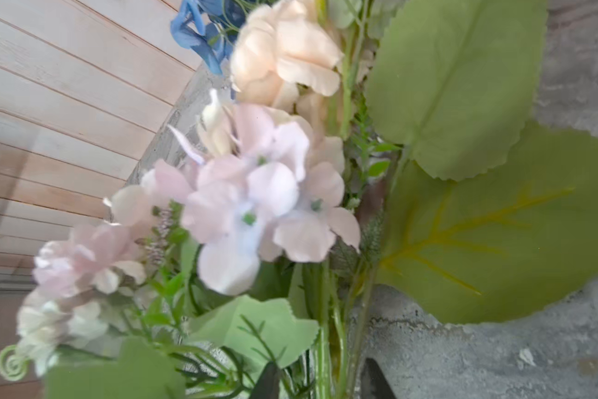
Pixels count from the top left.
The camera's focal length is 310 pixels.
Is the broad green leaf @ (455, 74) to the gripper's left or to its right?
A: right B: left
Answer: A
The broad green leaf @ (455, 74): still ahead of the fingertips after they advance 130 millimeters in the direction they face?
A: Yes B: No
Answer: B
